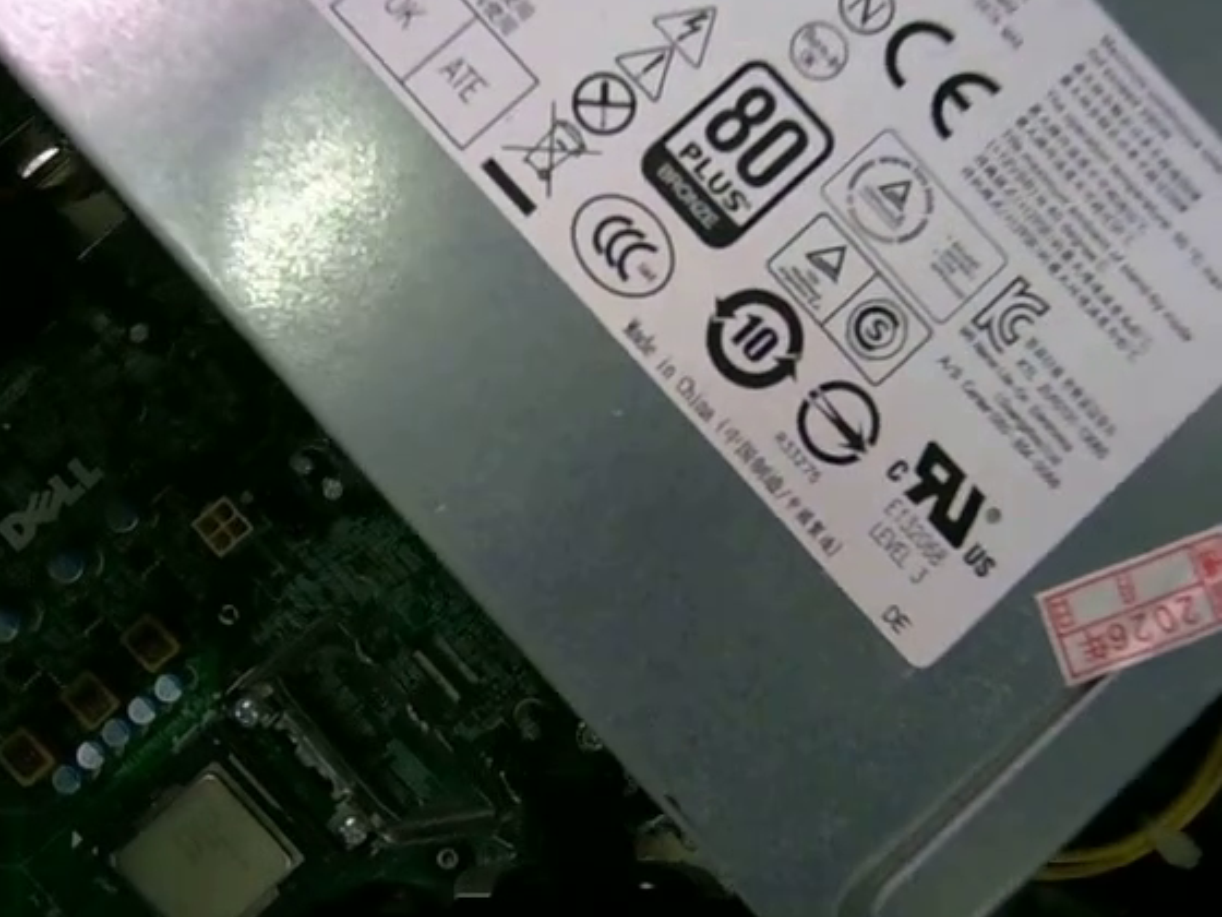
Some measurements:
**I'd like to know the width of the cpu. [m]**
0.033 metres

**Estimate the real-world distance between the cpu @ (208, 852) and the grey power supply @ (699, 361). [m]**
0.180 metres

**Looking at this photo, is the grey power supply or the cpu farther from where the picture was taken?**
The cpu

